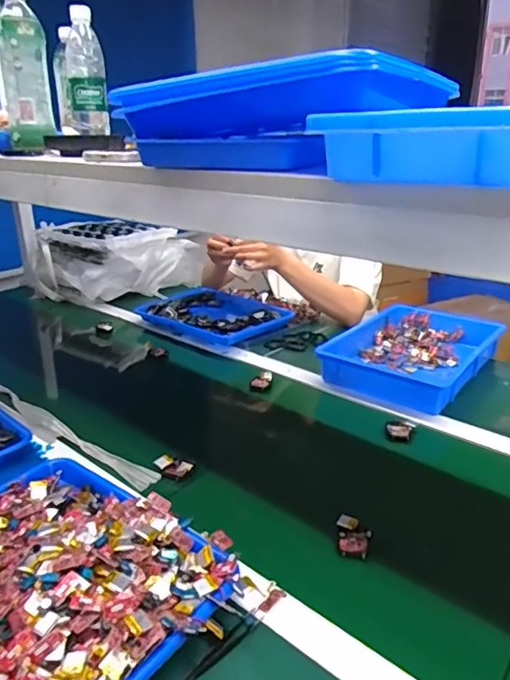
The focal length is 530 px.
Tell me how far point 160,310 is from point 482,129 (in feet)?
3.179

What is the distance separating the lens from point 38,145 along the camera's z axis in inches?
26.61

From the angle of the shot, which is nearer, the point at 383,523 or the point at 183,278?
the point at 383,523

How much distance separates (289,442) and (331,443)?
110 millimetres

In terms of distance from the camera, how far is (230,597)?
521 mm

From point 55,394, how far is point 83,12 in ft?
3.446

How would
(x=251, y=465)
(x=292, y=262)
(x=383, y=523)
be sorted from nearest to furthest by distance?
1. (x=292, y=262)
2. (x=383, y=523)
3. (x=251, y=465)

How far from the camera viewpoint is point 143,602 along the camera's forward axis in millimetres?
485

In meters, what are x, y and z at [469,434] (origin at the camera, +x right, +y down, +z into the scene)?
(0.322, 0.141, 0.803)

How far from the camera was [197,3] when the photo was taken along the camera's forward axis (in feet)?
7.101

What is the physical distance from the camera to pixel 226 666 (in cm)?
49.2

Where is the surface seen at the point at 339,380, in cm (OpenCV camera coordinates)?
(14.8, 7.0, 94.0)

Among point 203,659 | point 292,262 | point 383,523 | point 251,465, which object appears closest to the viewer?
point 203,659

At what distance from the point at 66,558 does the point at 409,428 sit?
20.02 inches

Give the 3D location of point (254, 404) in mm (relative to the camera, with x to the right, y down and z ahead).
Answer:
(-1, 151, 1253)

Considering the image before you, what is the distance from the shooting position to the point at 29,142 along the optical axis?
71.4cm

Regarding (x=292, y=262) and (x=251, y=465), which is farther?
(x=251, y=465)

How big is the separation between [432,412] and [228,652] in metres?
0.493

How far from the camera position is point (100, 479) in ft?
2.230

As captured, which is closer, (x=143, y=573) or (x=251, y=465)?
(x=143, y=573)

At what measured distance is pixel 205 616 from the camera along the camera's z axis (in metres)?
0.497

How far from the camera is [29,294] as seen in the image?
4.894ft

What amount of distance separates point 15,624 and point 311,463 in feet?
3.211
